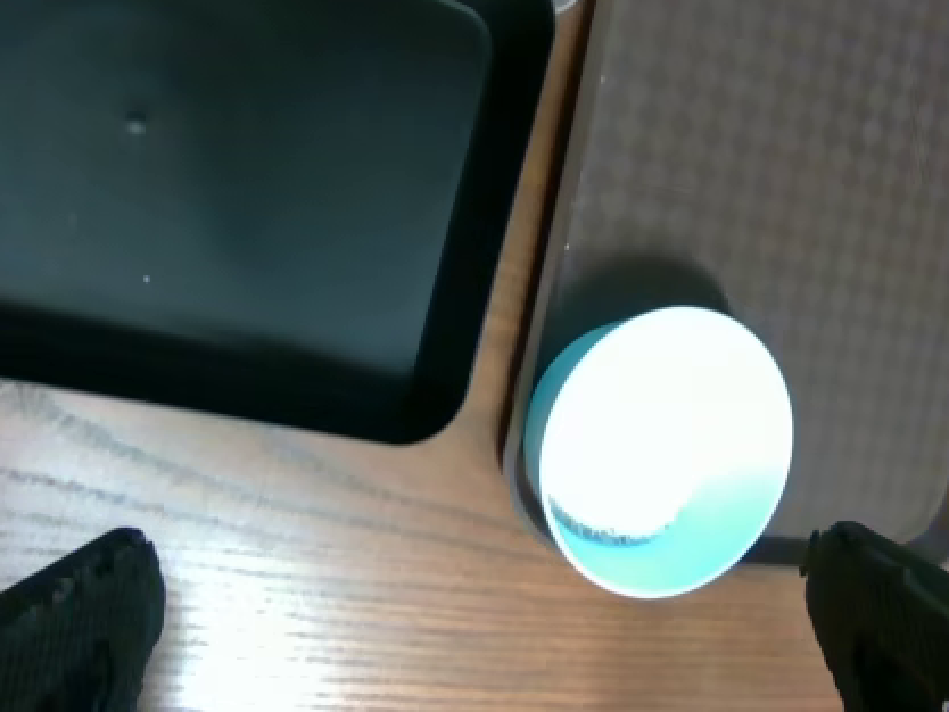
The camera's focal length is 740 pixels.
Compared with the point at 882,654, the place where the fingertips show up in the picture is higher.
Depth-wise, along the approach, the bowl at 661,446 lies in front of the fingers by 20 cm.
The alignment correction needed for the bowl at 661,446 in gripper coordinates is 8 cm to the right and 13 cm down.
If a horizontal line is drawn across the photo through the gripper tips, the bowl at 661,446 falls above it.
